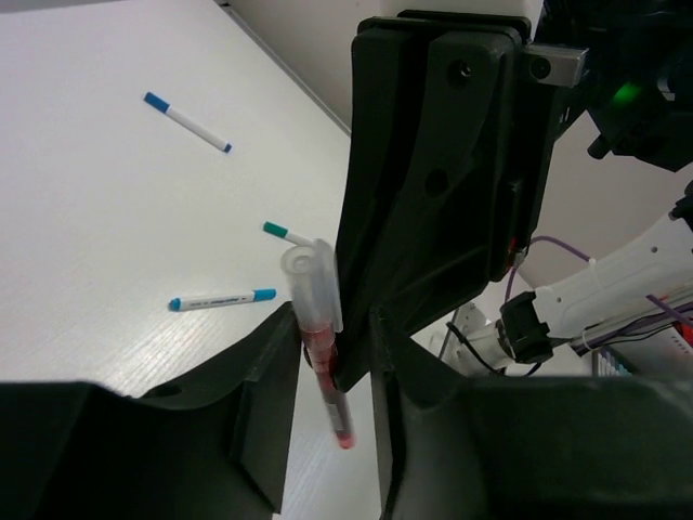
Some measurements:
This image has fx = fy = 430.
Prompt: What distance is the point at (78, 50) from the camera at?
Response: Maybe 0.52 metres.

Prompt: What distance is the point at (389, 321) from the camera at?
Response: Maybe 0.12 metres.

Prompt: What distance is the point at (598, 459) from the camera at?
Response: Maybe 0.03 metres.

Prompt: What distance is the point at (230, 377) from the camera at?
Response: Maybe 0.08 metres.

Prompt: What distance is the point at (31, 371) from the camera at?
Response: Maybe 0.34 metres.

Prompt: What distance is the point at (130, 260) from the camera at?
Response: Maybe 0.43 metres.

